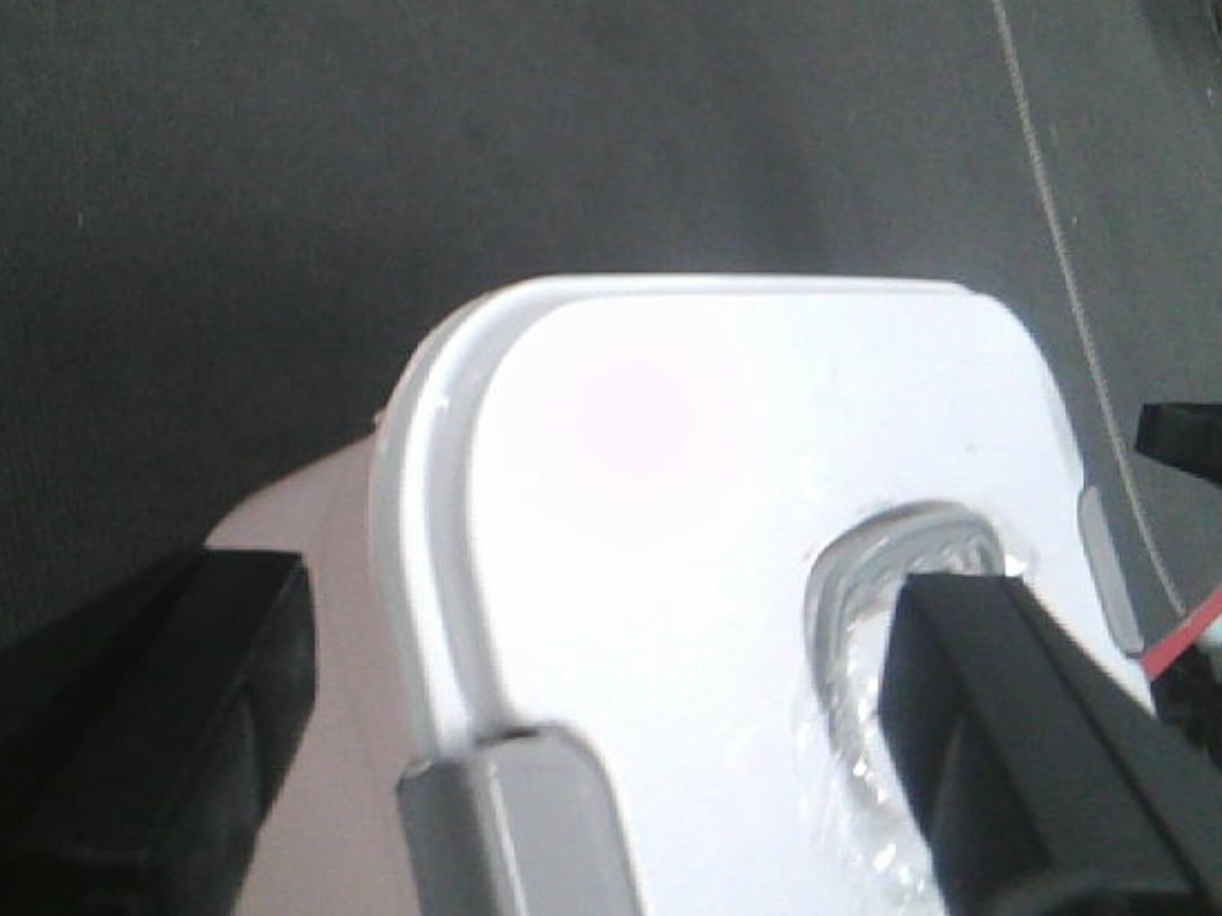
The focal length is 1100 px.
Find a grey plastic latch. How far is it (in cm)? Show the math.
Pixel: (510, 825)
Edge pixels: (421, 899), (623, 852)
Apparent size = √((623 - 421)² + (899 - 852)²) = 207 px
Real size ≈ 3.7 cm
Depth = focal length · real size / apparent size = 1100 · 3.7 / 207 = 19.7 cm
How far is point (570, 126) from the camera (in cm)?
50.4
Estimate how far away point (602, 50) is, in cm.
54.3
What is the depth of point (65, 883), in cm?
7.4
